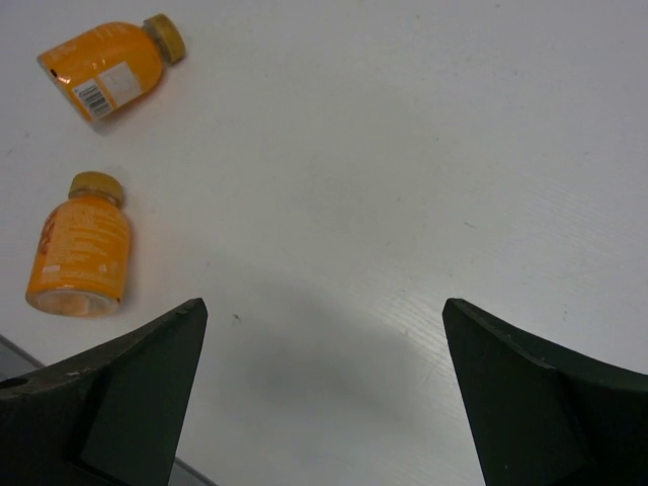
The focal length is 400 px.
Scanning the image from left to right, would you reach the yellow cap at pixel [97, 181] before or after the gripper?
before
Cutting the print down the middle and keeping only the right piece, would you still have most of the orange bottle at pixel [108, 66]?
no
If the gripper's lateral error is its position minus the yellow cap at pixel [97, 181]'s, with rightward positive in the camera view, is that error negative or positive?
positive
